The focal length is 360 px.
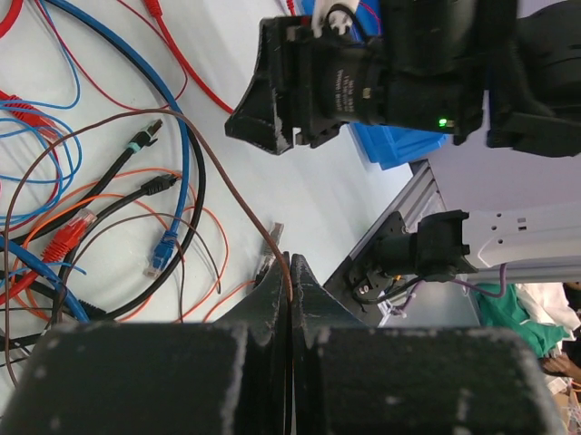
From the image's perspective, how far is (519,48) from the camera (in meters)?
0.210

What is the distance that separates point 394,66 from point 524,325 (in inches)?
31.20

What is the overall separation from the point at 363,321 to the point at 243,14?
44.3 cm

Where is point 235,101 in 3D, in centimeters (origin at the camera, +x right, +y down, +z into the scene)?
(-6.7, -13.7, 41.0)

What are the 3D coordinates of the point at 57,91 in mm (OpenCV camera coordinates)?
(-187, -102, 278)

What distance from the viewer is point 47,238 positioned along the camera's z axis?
0.256 m

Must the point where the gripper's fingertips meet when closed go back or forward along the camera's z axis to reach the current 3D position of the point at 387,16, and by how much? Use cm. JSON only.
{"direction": "forward", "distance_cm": 4.2}

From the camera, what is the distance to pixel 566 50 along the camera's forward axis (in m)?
0.196

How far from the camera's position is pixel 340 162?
54.2 centimetres

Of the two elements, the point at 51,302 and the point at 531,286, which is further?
the point at 531,286

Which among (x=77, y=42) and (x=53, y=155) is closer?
(x=53, y=155)

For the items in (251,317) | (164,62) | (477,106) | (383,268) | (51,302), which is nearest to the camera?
(251,317)

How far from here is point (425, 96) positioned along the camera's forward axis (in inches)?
9.04

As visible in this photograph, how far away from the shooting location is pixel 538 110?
0.199m

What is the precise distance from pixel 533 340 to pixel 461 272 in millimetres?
487

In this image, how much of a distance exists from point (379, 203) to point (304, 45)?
394 mm

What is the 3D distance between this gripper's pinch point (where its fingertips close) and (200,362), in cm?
11.8

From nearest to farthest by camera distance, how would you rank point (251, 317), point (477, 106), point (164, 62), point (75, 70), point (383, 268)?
1. point (251, 317)
2. point (477, 106)
3. point (75, 70)
4. point (164, 62)
5. point (383, 268)

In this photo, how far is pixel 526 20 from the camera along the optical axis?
0.708 ft

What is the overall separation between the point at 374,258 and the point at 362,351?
1.722ft

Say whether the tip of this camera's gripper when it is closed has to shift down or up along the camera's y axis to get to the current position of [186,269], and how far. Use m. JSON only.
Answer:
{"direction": "down", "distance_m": 0.029}

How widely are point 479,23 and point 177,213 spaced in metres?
0.261

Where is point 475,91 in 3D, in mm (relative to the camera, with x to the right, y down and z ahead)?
(115, -82, 222)

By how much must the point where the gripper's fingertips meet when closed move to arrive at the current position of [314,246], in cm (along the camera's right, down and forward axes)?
(2.9, 1.8, 31.8)

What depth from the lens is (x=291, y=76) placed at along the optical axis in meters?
0.265

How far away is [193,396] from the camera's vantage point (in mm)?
30
